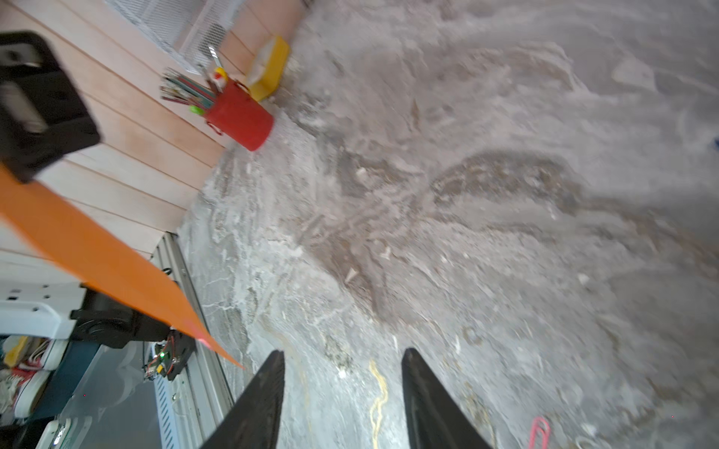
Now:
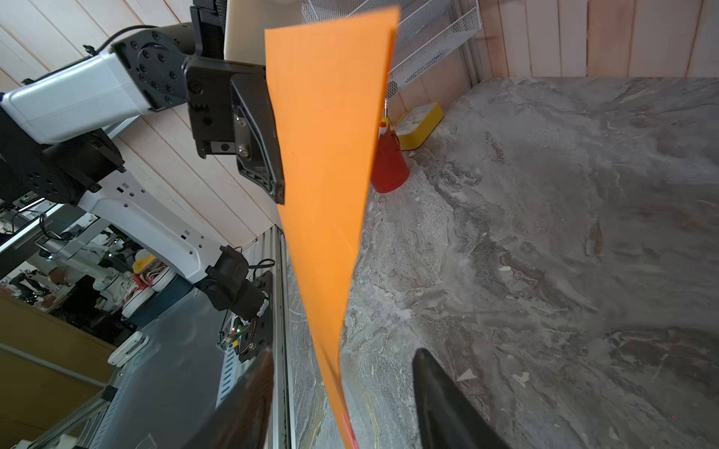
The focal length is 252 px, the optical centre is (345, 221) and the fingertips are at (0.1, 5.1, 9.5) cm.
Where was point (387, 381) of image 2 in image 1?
[296, 317]
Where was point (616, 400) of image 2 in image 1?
[442, 233]
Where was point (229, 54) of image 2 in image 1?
out of view
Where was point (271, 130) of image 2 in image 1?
out of view
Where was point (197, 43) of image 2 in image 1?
out of view
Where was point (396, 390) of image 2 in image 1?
[305, 319]
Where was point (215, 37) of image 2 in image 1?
out of view
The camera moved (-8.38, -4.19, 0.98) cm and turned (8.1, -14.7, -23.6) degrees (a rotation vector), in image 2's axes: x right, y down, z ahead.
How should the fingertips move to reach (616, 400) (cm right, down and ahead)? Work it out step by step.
Same point in image 1: (442, 233)
Lens distortion: small
Without the rotation = (442, 233) rotated by (-8.1, 14.7, 23.6) degrees = (505, 333)
Parallax in x = 505 - 616 = -111 px
Pixels from centre = 505 - 345 = 160 px
Depth = (focal length * move right - pixels from centre * move ahead) / parallax = (252 * (-8.38) - 160 * 0.98) / (-111) = (-2111.76 - 156.8) / (-111) = -2268.56 / (-111) = 20.4 cm
Right of the camera: about 22.1 cm
Down from the camera: about 13.5 cm
Offset = (right, down, depth) - fingertips = (22.1, 13.5, 20.4) - (0.1, 5.1, 9.5) = (22.0, 8.4, 10.9) cm
Between the fingers? no
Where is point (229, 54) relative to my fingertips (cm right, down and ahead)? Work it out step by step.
Same point in image 1: out of view, so can't triangulate
Depth by eye: about 16.0 cm
Right of the camera: about -7.4 cm
Down from the camera: about -9.9 cm
Offset = (right, down, depth) - fingertips = (-7.4, -9.9, 16.0) - (0.1, 5.1, 9.5) = (-7.5, -15.0, 6.5) cm
Between the fingers? no
